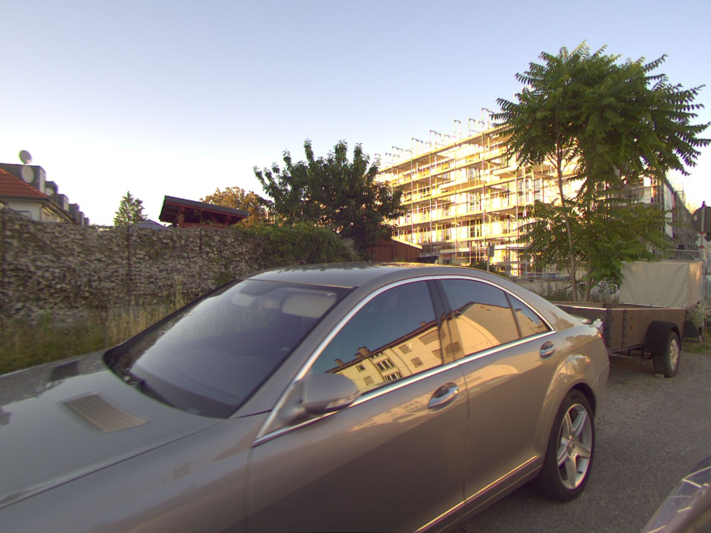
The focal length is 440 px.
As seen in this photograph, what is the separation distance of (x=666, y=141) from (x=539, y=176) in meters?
22.7

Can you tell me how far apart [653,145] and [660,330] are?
4.93 meters

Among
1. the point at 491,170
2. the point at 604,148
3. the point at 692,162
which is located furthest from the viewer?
the point at 491,170

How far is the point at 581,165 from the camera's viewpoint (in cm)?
1173

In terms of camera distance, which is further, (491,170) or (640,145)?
(491,170)

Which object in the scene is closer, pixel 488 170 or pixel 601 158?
pixel 601 158

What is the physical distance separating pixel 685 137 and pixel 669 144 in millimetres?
858

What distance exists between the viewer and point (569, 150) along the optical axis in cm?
1020

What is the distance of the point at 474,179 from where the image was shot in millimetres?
37807

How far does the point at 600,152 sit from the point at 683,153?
7.76ft

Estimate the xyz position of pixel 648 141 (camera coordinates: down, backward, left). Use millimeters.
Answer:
(-2532, -9428, -6139)

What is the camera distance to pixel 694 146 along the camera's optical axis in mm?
9920

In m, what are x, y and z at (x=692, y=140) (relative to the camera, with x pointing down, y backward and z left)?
(-2.75, -10.20, -7.62)

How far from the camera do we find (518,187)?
3595 centimetres

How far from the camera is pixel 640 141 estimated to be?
959 centimetres

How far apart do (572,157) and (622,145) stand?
1041 mm

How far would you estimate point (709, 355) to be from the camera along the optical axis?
7.58 m

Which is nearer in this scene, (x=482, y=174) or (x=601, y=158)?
(x=601, y=158)

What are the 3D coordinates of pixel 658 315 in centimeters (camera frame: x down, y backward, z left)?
(67, -643, -431)

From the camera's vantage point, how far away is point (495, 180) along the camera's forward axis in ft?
112

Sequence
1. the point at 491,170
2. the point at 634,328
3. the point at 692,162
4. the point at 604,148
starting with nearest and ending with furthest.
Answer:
1. the point at 634,328
2. the point at 604,148
3. the point at 692,162
4. the point at 491,170

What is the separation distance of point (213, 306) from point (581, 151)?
9713mm

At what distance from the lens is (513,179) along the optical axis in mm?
33284
